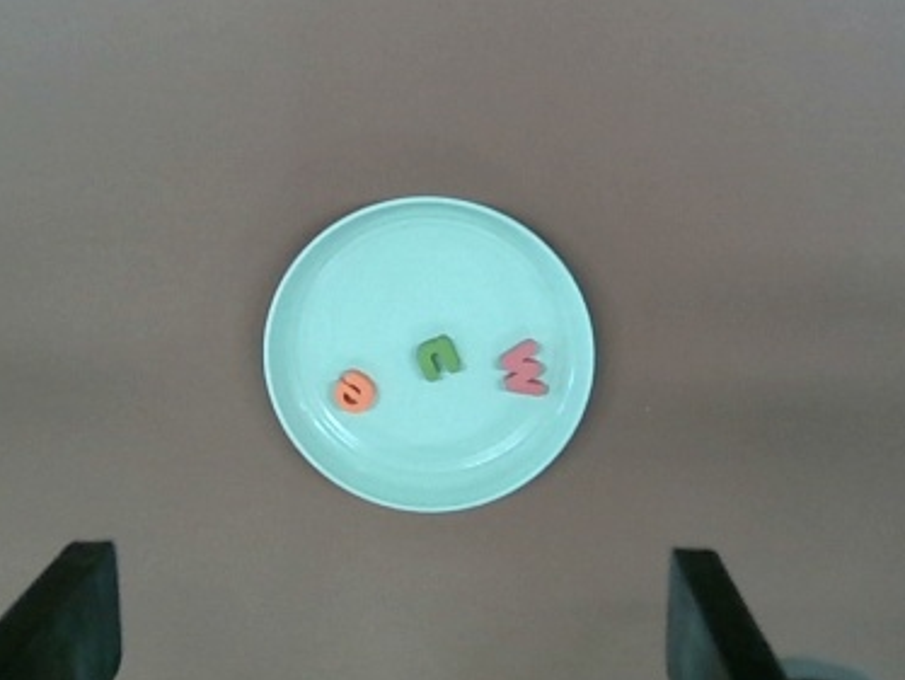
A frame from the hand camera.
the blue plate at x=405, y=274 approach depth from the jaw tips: 411 millimetres
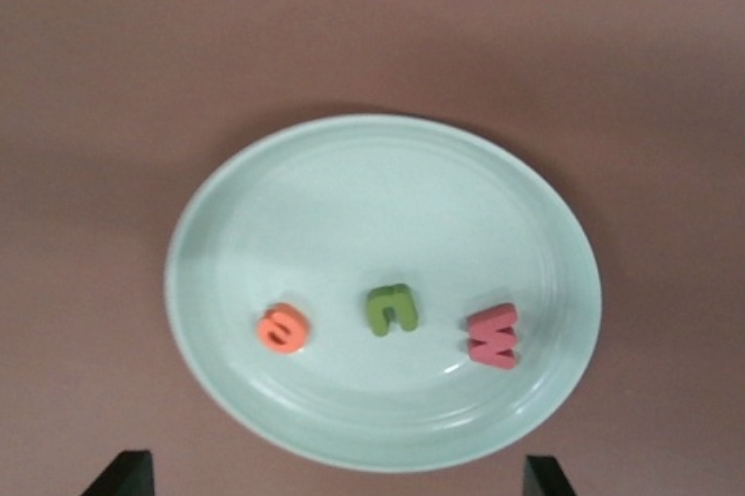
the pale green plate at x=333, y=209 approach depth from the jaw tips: 131 millimetres
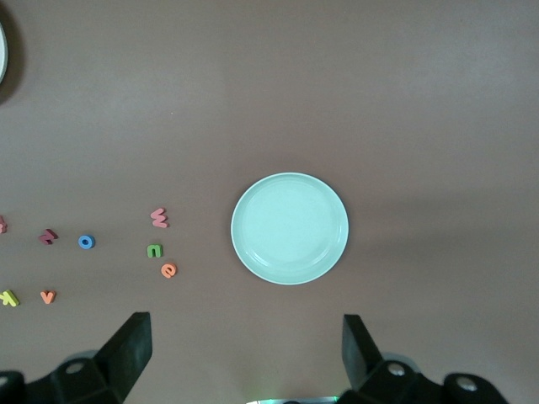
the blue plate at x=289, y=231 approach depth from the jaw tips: 407 millimetres
